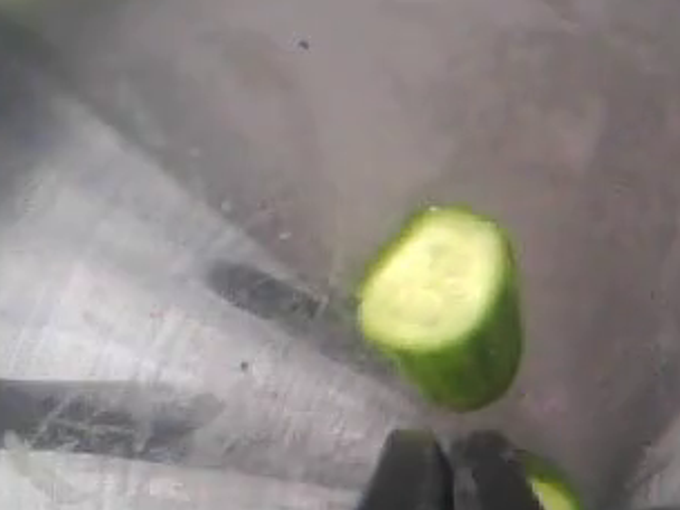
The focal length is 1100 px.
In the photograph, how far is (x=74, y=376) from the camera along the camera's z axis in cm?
15.9

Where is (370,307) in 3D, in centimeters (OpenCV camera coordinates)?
(0.4, 0.8, 16.3)

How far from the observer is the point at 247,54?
0.519 feet

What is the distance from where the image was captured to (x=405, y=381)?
170 millimetres

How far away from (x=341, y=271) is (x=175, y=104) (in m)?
0.03

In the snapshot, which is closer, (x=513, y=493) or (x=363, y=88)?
(x=513, y=493)

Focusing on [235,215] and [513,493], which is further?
[235,215]

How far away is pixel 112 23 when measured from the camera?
0.500ft

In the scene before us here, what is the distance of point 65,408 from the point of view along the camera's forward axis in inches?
6.25

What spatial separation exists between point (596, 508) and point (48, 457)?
87mm

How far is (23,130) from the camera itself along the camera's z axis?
0.15 m

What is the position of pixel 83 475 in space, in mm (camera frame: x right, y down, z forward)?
(-36, 31, 160)

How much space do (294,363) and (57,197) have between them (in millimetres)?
41

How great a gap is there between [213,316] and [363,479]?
0.04 meters

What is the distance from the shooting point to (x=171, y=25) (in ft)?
0.51

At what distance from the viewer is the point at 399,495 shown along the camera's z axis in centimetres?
10.0

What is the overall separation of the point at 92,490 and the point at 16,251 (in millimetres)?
36

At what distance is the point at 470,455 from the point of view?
10.7 cm

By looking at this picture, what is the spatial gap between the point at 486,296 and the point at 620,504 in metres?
0.05

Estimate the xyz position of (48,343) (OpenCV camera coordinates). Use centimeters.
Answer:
(-4.0, 1.2, 15.7)

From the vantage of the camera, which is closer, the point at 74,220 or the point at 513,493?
the point at 513,493
